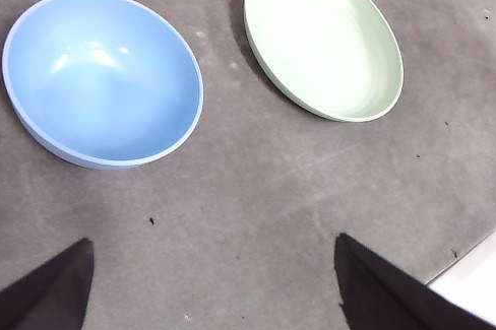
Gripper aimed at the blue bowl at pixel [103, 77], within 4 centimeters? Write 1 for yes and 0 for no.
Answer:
0
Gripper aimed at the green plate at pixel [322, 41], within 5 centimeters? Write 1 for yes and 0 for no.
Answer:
0
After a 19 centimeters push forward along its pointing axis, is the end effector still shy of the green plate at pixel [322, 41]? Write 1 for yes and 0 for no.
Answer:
1
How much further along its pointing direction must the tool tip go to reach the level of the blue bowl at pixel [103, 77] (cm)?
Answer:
~25.2 centimeters
